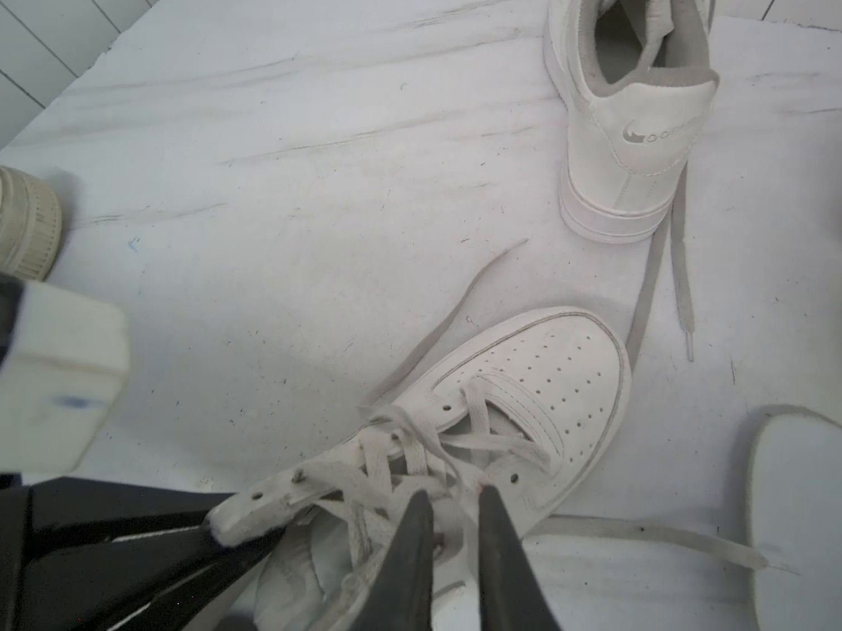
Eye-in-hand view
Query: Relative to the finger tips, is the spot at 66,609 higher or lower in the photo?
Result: lower
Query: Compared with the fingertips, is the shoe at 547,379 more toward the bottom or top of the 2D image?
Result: top
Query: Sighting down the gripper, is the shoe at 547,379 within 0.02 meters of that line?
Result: no
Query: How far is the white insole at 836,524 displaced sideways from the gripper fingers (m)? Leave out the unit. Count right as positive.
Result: +0.202
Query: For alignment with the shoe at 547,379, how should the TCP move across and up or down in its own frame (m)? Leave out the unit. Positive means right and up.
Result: [+0.047, -0.035]
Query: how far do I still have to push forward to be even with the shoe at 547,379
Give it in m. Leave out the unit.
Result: 0.093
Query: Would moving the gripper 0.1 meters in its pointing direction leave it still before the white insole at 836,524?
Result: no
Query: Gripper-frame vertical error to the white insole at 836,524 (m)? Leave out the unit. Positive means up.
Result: -0.102
